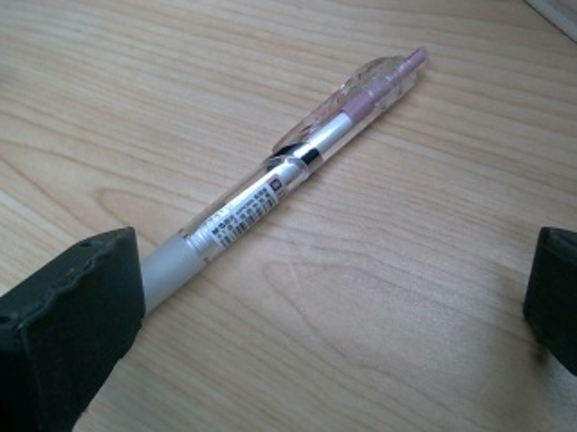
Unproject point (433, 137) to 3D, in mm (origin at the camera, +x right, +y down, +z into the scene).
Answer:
(45, -24, 119)

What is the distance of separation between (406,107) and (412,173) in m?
0.025

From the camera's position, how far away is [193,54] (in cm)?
14.6

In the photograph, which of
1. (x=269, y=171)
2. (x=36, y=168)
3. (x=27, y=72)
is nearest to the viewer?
(x=269, y=171)

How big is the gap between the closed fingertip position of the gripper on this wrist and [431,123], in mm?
49

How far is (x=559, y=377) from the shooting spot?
0.086 meters

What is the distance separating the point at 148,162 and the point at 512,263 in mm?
109

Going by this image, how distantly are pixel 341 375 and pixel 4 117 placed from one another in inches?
5.66

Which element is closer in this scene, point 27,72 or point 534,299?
point 534,299

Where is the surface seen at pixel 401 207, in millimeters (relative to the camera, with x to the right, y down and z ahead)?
(32, -2, 109)

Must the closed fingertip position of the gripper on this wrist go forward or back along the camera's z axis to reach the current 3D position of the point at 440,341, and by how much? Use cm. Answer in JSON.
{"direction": "back", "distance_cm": 2.0}

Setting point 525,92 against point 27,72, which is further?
point 27,72

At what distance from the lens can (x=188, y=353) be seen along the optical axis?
0.321ft

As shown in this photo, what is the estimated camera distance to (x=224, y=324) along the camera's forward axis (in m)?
0.100

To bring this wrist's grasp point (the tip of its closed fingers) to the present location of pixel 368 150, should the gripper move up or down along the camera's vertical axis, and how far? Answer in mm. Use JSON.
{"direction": "up", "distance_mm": 27}

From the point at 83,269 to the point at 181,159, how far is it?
0.209 ft

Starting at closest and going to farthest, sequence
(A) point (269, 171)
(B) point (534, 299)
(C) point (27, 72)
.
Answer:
(B) point (534, 299), (A) point (269, 171), (C) point (27, 72)

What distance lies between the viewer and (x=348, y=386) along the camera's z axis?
0.090 m

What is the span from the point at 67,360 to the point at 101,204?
6.8cm

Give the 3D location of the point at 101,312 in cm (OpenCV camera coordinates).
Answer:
(-3.3, 1.7, 7.1)

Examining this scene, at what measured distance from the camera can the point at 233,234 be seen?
105 mm

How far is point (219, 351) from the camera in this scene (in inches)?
3.83

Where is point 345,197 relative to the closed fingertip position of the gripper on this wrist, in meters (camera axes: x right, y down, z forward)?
(0.004, -0.012, 0.001)

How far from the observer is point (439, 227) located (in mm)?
105

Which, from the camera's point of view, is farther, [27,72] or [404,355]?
[27,72]

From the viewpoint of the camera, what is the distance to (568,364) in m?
0.072

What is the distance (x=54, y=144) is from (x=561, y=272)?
0.148m
